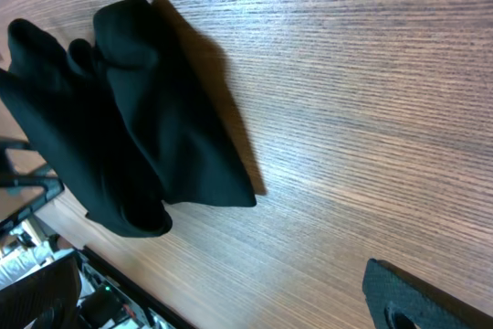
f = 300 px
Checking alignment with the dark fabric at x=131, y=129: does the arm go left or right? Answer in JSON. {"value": "left"}
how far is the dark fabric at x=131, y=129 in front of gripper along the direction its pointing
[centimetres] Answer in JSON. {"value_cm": 10.7}
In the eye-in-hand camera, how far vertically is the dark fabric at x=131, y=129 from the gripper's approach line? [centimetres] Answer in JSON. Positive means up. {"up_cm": 1.3}
